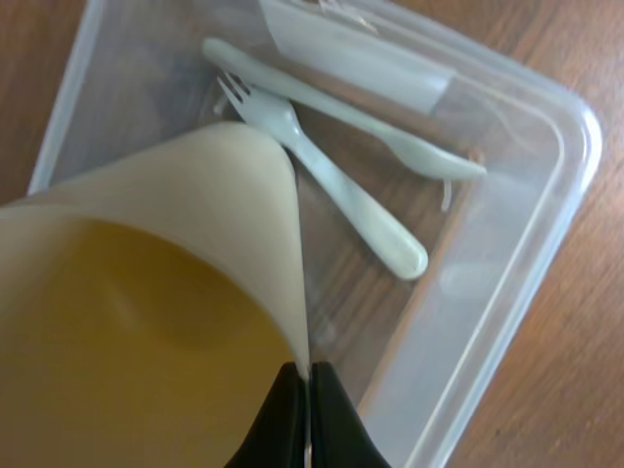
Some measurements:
In the image from the wrist camera, what shift lines the gripper up on the white fork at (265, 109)? No need to be exact. Say it as you would aloud.
Answer: Two centimetres to the left, three centimetres up.
Along the approach direction, how far is the white fork past the fingertips? No need to be exact. Say it as you would aloud.
Answer: Seventeen centimetres.
